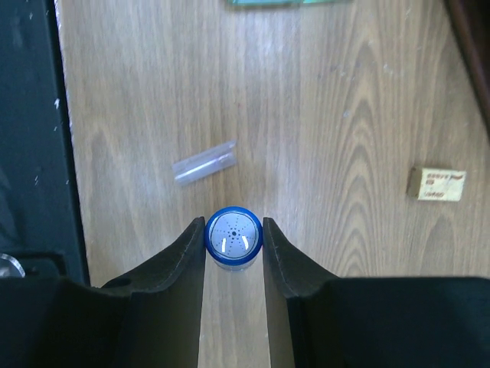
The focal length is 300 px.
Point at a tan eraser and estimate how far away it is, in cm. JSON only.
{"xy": [431, 184], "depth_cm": 20.2}
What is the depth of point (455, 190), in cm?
20.5
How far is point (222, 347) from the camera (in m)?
0.226
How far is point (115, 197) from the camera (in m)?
0.194
